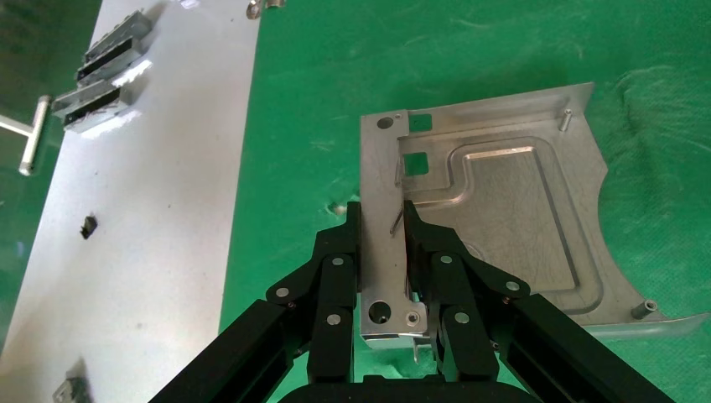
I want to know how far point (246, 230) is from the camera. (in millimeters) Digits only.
243
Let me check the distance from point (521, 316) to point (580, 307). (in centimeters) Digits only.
6.5
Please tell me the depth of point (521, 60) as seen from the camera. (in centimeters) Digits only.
20.0
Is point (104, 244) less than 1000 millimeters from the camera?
Yes
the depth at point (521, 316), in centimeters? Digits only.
9.8
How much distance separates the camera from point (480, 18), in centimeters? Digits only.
21.7
